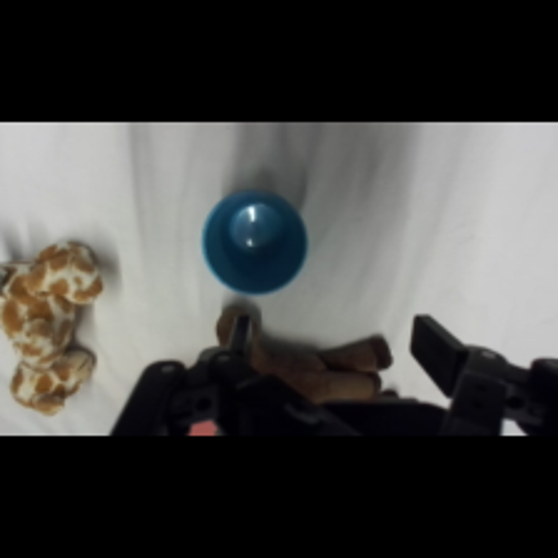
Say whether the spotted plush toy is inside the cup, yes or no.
No, the spotted plush toy is lying on the white cloth.

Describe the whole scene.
A blue cup stands open on a white, wrinkled cloth surface, with a spotted orange-and-white plush toy at the left. A brown plush toy lies below the cup, partly hidden by black gripper fingers. A small patch of something pinkish-red shows at the bottom edge.

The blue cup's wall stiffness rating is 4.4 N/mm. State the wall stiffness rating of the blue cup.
4.4 N/mm

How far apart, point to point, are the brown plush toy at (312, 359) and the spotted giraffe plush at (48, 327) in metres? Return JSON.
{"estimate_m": 0.238}

